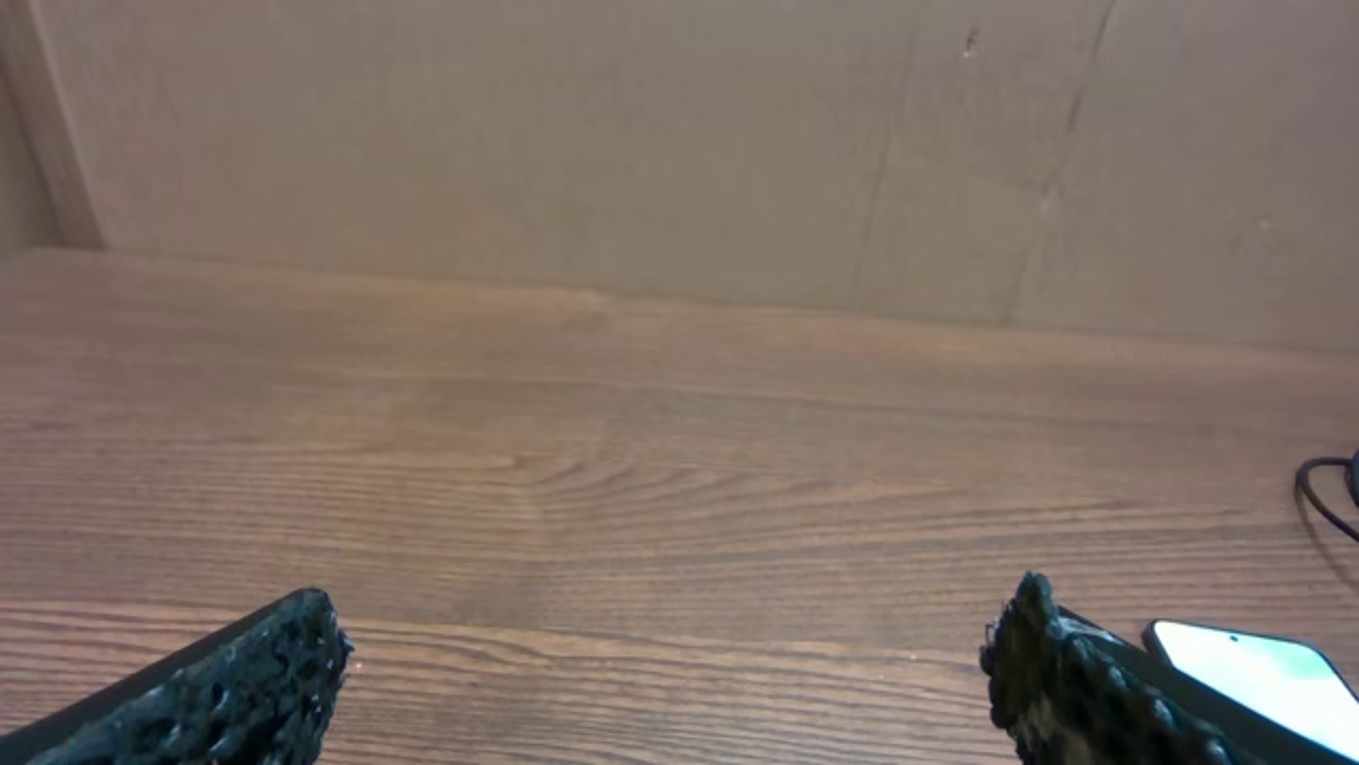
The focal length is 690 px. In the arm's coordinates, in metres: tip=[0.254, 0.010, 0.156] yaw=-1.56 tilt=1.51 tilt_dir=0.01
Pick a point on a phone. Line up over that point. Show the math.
Phone: pixel (1270, 672)
Where the gripper would land: below the picture
Error right in the picture ≈ 0.276 m
Error up in the picture ≈ 0.133 m
Picture right, in the arm's axes = (cos(yaw), sin(yaw)) = (cos(-1.56), sin(-1.56)) = (0.011, -1.000)
Picture up, in the arm's axes = (-sin(yaw), cos(yaw)) = (1.000, 0.011)
Move = error right * picture right + error up * picture up = 0.276 * (0.011, -1.000) + 0.133 * (1.000, 0.011) = (0.136, -0.275) m
Goal = tip + move = (0.254, 0.010) + (0.136, -0.275) = (0.390, -0.265) m
Length of the move = sqrt(0.136^2 + (-0.275)^2) = 0.307 m
Lined up to begin with (within 0.02 m)? 0.307 >= 0.02, so no
